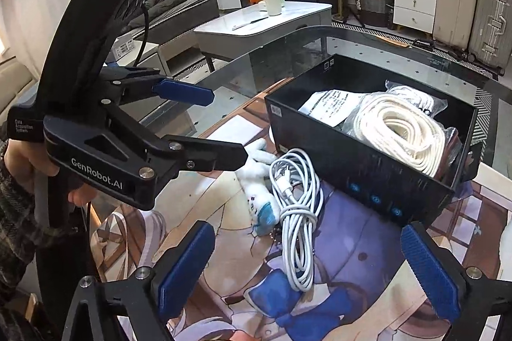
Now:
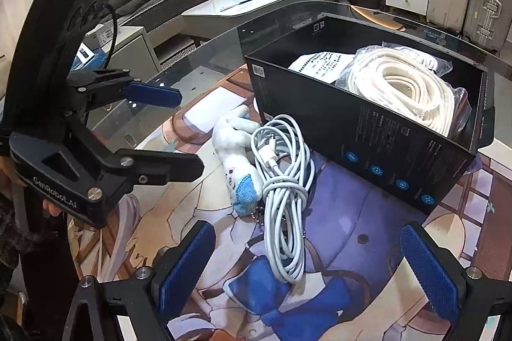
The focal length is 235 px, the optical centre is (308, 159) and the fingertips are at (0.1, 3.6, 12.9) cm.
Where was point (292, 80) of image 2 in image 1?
[304, 122]
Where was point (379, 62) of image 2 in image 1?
[380, 107]
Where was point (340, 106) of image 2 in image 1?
[346, 146]
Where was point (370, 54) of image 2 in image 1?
[373, 99]
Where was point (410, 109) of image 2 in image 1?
[404, 150]
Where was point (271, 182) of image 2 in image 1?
[287, 209]
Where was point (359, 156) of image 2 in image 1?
[361, 187]
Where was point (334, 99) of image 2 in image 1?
[340, 141]
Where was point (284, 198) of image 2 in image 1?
[298, 222]
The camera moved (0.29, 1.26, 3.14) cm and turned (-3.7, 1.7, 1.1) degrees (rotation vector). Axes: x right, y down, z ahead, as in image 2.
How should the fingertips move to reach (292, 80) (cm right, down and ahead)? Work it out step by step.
Same point in image 1: (304, 122)
Lens distortion: too large to triangulate
Estimated depth: about 15.6 cm
Right of the camera: about -1.1 cm
Down from the camera: about -5.5 cm
Offset = (right, down, depth) - fingertips = (-1.1, -5.5, 15.6) - (0.1, 3.6, 12.9) = (-1.2, -9.1, 2.7) cm
Between the fingers? no
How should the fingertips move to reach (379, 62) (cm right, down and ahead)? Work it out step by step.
Same point in image 1: (380, 107)
Lens distortion: too large to triangulate
Estimated depth: about 14.9 cm
Right of the camera: about 5.0 cm
Down from the camera: about -6.8 cm
Offset = (right, down, depth) - fingertips = (5.0, -6.8, 14.9) - (0.1, 3.6, 12.9) = (4.9, -10.4, 2.0) cm
Between the fingers? no
